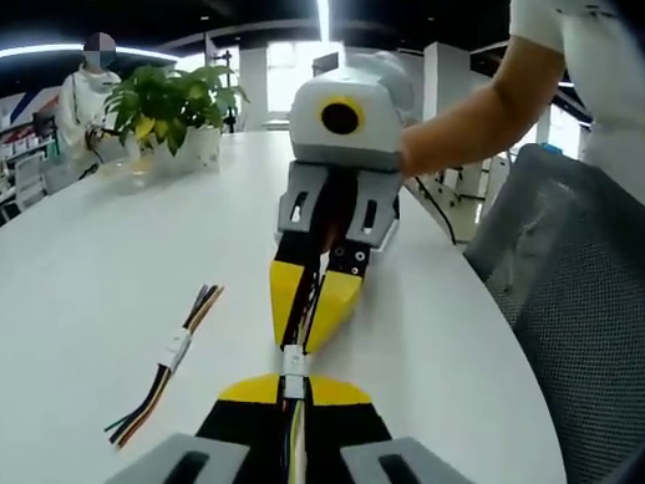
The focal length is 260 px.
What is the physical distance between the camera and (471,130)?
252 millimetres

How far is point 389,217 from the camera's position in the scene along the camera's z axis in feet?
0.55

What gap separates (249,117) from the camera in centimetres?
477.3

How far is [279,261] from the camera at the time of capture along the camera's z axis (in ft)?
0.51

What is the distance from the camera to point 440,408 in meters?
0.13

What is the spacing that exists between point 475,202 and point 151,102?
150.91 inches

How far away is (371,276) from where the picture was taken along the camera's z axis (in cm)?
25.1

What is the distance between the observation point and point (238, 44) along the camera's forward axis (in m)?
4.09

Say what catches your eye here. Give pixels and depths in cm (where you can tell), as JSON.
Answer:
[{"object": "white connector", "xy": [293, 368], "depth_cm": 12.1}, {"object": "plant", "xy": [167, 107], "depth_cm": 47.3}, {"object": "spare cable", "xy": [166, 363]}, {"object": "white table", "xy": [64, 317]}]

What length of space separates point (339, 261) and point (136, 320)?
6.88 inches

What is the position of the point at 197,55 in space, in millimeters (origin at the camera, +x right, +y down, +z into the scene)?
(-2559, -4107, 4142)

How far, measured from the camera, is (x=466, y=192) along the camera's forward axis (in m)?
3.25

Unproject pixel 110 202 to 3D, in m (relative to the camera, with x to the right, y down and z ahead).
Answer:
(-0.469, -0.096, 0.442)

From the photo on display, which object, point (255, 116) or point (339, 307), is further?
point (255, 116)

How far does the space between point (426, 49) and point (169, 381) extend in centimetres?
594.4

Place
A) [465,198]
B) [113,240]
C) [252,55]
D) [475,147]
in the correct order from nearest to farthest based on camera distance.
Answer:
1. [475,147]
2. [113,240]
3. [465,198]
4. [252,55]

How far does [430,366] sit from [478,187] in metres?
3.86

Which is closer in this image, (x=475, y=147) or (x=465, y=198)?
(x=475, y=147)
